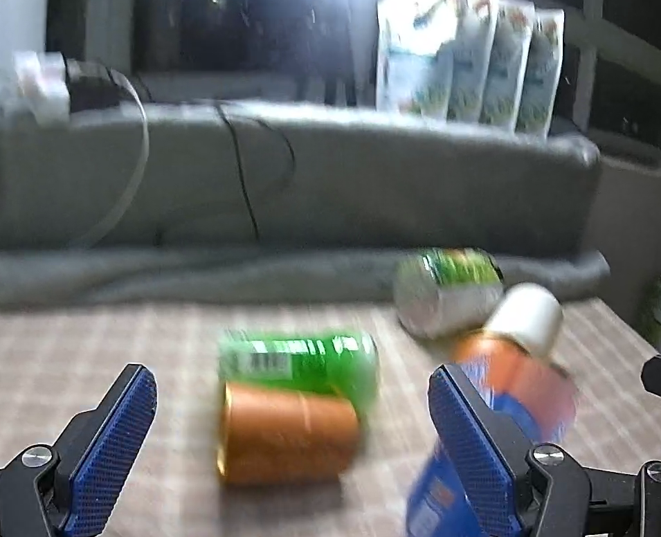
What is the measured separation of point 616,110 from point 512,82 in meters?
1.238

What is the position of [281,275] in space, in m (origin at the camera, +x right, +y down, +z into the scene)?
(-0.051, 0.008, 0.443)

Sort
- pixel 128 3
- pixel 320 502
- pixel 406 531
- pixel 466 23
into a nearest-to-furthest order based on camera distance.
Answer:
pixel 406 531, pixel 320 502, pixel 466 23, pixel 128 3

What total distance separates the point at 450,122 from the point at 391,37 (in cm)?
14.9

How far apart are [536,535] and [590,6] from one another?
67.92 inches

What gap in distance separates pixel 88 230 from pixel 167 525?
1.096 ft

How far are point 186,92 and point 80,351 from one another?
95.9cm

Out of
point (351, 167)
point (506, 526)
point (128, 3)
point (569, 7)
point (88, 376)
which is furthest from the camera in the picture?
point (569, 7)

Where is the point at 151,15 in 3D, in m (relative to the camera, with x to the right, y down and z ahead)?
(-0.480, -0.700, 0.949)

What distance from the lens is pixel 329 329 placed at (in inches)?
16.86

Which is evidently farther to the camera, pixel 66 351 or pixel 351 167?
pixel 351 167

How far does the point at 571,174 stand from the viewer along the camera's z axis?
0.513 metres

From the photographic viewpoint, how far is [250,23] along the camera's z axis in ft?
3.361

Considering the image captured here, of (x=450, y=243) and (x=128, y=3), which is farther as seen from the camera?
(x=128, y=3)

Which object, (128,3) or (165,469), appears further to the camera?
(128,3)

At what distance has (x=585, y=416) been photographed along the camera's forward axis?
1.065 feet

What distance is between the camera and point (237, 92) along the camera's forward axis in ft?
3.658

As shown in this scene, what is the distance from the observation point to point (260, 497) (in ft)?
0.792

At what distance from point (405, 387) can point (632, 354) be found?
30.8 cm

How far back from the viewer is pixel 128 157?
392 millimetres

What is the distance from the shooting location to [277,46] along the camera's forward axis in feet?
3.527

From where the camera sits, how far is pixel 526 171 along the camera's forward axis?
1.633 feet

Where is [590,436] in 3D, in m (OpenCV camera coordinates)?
(0.230, 0.146, 0.301)
